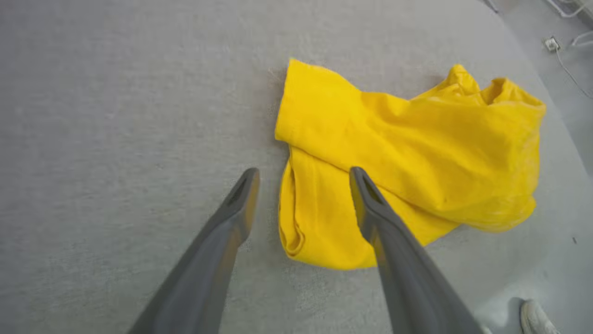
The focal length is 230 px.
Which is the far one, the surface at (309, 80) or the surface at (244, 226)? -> The surface at (309, 80) is further away.
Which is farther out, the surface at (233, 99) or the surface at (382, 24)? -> It would be the surface at (382, 24).
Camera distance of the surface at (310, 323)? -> 160 mm.
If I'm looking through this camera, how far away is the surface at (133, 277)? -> It's 129 mm away.
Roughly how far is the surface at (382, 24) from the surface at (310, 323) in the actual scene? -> roughly 343 mm
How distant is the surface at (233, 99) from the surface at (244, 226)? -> The distance is about 127 mm.
